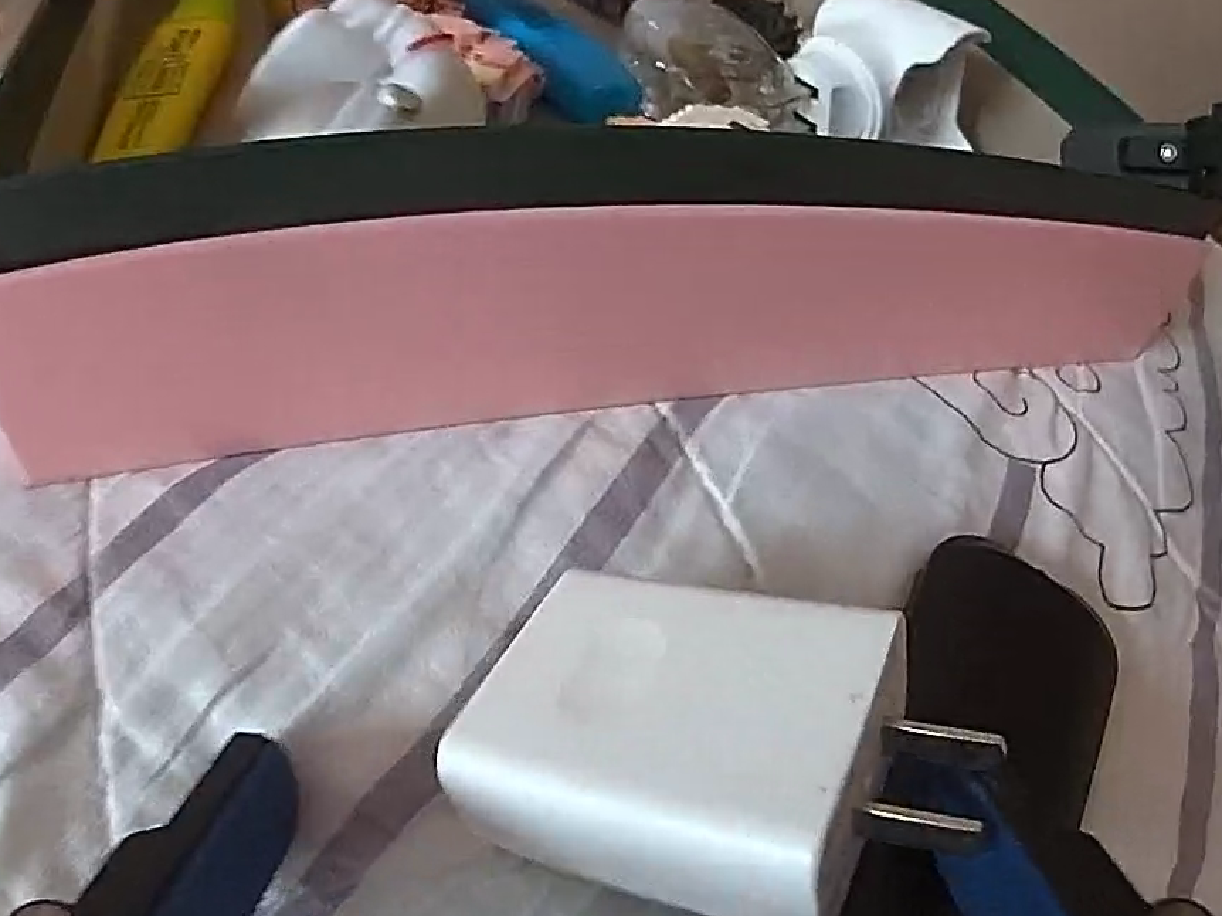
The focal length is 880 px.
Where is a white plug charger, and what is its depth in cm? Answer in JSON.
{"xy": [679, 755], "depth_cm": 9.3}
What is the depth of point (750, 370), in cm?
16.9
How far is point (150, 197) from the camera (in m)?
0.10
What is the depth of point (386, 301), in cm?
12.8
